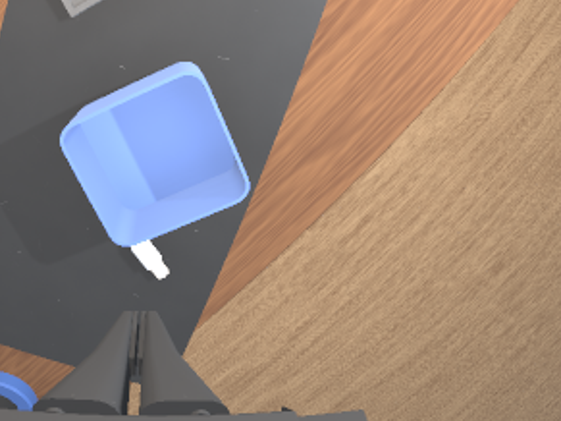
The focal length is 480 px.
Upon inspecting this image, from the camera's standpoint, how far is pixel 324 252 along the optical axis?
1.447 m

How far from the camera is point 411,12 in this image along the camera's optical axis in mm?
402

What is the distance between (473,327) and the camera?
1.736 metres

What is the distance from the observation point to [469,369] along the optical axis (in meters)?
1.839

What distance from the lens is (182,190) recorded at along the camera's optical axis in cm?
41.7

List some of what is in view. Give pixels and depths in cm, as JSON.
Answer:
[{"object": "plug", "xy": [151, 257], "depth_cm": 42.5}, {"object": "bin", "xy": [155, 155], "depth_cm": 39.9}]

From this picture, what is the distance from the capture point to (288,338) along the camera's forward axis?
1556 mm

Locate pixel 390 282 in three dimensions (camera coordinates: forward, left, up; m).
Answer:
(1.551, -0.368, -0.234)

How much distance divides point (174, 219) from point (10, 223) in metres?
0.170

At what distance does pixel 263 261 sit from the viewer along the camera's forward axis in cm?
46.8

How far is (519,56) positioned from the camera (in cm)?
133.9

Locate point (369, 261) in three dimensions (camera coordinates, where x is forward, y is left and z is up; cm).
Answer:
(149.7, -28.3, -15.9)
